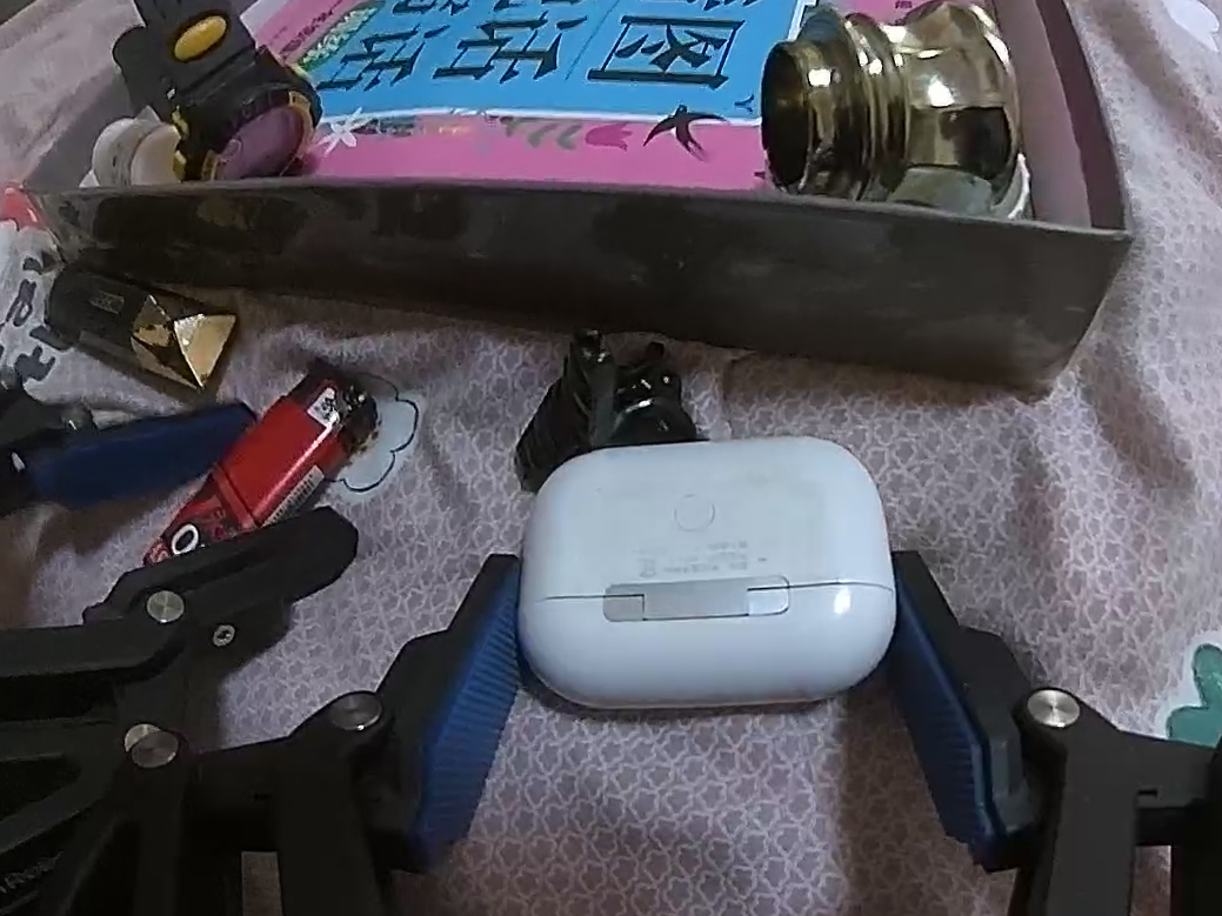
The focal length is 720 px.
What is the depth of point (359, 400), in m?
0.144
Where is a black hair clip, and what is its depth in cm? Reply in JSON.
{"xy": [608, 407], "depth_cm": 12.5}
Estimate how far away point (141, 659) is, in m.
0.079
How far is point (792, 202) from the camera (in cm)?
10.6
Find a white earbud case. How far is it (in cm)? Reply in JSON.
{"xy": [701, 569], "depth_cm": 10.3}
